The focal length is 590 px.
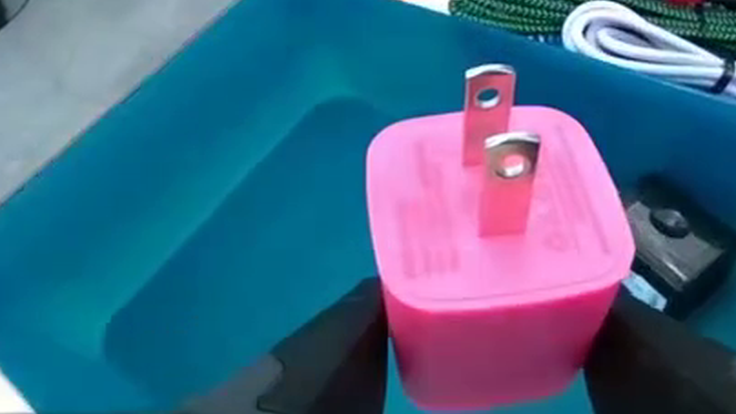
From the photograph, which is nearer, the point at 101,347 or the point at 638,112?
the point at 638,112

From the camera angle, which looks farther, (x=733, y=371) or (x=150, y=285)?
(x=150, y=285)

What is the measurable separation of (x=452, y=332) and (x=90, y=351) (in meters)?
0.221

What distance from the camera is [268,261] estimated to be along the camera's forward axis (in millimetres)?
266

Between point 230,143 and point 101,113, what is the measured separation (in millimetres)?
1831

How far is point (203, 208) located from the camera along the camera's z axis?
290 millimetres

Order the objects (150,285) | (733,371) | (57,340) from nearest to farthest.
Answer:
(733,371), (57,340), (150,285)

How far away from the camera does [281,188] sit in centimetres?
28.7

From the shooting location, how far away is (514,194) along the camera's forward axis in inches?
3.14

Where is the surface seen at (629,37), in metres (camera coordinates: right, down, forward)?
(0.093, -0.060, 0.200)

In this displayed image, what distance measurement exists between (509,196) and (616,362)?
0.102ft

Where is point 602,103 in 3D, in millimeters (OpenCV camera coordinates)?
(80, -36, 194)

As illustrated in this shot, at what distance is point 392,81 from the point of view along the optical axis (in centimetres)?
27.1

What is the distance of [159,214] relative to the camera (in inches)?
11.04

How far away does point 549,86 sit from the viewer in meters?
0.205

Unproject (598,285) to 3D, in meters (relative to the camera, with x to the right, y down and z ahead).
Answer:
(0.032, 0.011, 0.078)

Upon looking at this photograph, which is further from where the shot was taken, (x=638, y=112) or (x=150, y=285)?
(x=150, y=285)

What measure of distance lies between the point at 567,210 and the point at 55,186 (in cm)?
21.7

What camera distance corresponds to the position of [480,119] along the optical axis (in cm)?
8.7

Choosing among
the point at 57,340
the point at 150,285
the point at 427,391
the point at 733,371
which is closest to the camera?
the point at 733,371

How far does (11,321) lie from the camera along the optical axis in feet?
0.758

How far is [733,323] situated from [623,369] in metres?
0.138

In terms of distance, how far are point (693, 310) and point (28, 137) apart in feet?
7.059
